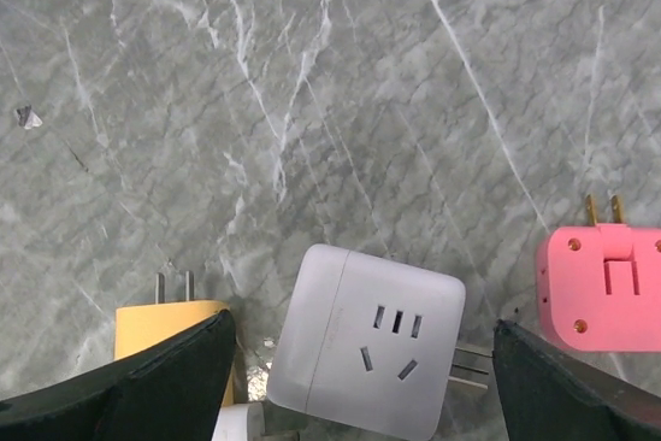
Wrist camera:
| breadth of the white cube socket adapter at (363, 359) | 6 cm. |
| camera depth of the yellow plug at (143, 325) | 18 cm. |
| closer: the pink plug at (614, 280) or the white cube socket adapter at (363, 359) | The white cube socket adapter. |
